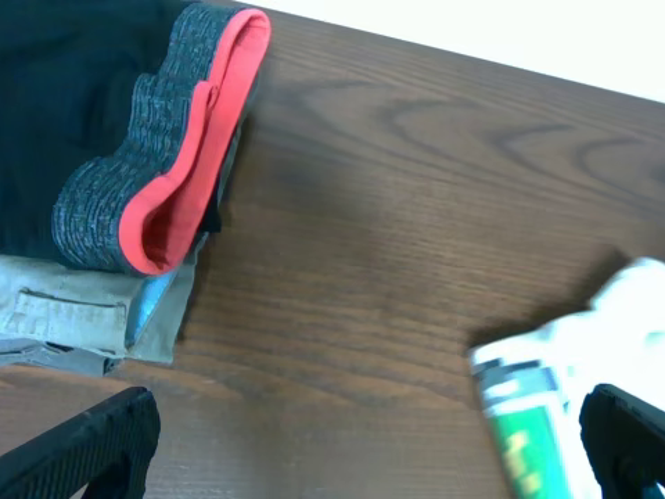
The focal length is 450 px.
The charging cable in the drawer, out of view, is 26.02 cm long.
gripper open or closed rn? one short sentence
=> The gripper is open.
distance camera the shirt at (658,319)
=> 34.3 centimeters.
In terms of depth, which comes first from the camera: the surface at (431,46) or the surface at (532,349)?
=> The surface at (532,349).
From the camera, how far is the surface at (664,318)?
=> 34.3 centimeters.
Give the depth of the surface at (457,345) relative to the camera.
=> 34.4 centimeters.
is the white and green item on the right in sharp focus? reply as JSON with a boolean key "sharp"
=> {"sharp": false}
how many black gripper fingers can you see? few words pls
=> Two gripper fingers
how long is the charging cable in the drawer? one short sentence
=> The charging cable is 26.02 cm long.
